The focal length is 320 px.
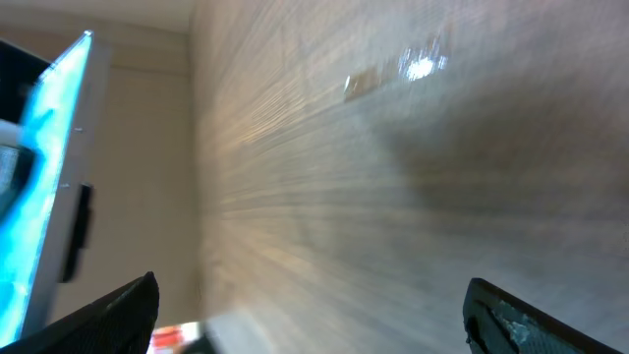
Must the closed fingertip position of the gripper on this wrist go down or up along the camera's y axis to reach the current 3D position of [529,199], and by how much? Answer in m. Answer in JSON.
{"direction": "up", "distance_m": 0.026}

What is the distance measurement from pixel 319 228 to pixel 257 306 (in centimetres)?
22.3

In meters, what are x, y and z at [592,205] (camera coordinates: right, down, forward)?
(0.097, 0.010, 0.109)

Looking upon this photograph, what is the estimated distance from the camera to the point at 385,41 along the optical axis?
19.4cm

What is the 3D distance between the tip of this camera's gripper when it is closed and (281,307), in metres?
0.29

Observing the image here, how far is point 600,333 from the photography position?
109 mm

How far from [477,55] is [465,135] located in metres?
0.04

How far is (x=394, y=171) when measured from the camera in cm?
19.2

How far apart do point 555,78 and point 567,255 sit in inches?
2.58

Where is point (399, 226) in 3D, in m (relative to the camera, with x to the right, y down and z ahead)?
(0.053, 0.030, 0.191)

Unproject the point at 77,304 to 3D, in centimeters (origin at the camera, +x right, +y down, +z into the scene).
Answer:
(-51.6, 28.2, 69.5)

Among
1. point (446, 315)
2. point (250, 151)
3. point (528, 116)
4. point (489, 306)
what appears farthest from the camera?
point (250, 151)

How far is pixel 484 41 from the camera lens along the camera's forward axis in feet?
0.46

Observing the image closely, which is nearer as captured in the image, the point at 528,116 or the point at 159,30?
the point at 528,116

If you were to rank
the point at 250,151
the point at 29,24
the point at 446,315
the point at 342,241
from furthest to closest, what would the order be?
the point at 29,24
the point at 250,151
the point at 342,241
the point at 446,315

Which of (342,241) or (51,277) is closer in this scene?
(51,277)

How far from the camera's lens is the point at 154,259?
0.79m

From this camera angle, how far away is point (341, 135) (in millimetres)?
240

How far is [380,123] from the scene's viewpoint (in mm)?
201

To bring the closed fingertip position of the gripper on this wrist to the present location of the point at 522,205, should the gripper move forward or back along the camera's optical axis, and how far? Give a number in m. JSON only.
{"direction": "forward", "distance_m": 0.035}

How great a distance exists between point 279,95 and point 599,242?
0.28 metres

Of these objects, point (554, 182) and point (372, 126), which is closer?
point (554, 182)

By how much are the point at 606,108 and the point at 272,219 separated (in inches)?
12.18

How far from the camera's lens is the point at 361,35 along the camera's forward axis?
213 mm

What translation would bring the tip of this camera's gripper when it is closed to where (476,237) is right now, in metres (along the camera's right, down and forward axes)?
(0.077, -0.006, 0.053)

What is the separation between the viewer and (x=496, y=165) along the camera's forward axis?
138mm
